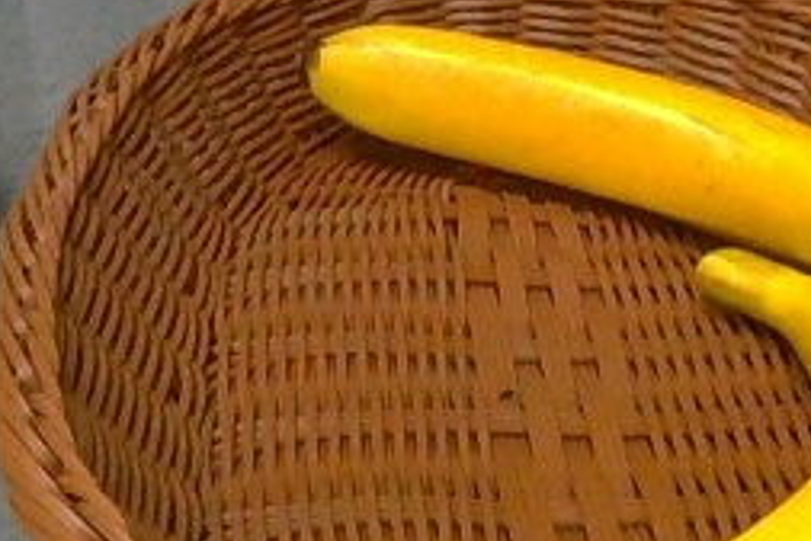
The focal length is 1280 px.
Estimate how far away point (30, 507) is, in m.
0.216
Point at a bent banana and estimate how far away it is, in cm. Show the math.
Position in the image: (687, 152)
Endpoints: (611, 196), (648, 74)
Size in the image = √((648 - 611)² + (196 - 74)²) = 127 px
Actual size ≈ 3.9 cm
Depth = focal length × actual size / size in the image = 1280 × 3.9 / 127 = 39.3 cm
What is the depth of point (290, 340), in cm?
34.2
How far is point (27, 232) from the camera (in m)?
0.294
